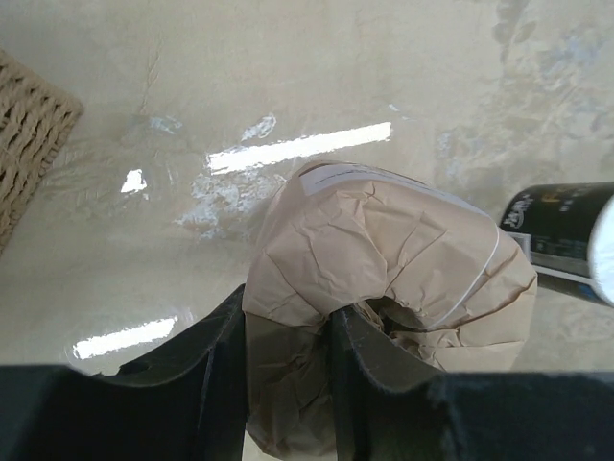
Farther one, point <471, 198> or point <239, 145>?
Point <471, 198>
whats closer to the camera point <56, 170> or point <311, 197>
Point <311, 197>
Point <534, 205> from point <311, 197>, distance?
0.29 m
